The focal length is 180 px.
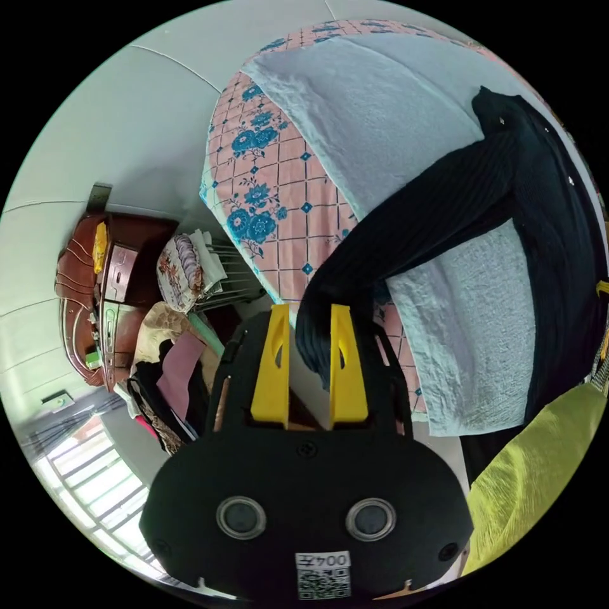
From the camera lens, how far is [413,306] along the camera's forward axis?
198 mm

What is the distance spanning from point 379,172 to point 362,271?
0.141 m

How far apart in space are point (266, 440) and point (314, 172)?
0.293 m

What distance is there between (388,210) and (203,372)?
1.073m

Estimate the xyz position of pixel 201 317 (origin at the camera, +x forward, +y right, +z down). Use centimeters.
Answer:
(96.6, -63.5, 4.4)

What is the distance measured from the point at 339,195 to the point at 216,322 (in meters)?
1.173

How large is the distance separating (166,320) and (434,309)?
117.4cm

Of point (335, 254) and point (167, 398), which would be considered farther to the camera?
point (167, 398)

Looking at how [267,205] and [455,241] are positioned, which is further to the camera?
[267,205]

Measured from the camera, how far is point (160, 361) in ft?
2.596

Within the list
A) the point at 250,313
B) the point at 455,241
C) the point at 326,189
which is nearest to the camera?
the point at 455,241

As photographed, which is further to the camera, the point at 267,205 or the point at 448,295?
the point at 267,205

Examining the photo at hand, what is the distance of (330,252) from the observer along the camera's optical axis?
231 millimetres

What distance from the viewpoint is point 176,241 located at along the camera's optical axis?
66.7 cm

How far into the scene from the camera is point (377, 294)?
22.4 cm

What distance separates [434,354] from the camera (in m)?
0.199

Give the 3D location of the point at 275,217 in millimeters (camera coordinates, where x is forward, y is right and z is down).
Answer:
(247, -48, -140)

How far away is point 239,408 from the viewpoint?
0.201 feet

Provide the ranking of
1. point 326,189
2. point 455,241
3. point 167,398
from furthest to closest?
point 167,398, point 326,189, point 455,241

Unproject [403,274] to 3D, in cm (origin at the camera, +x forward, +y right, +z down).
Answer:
(19.4, 11.7, -4.3)

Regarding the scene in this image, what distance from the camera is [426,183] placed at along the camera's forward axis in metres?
0.151

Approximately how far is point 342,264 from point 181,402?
104.7cm

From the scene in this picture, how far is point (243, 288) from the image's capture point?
104.8cm
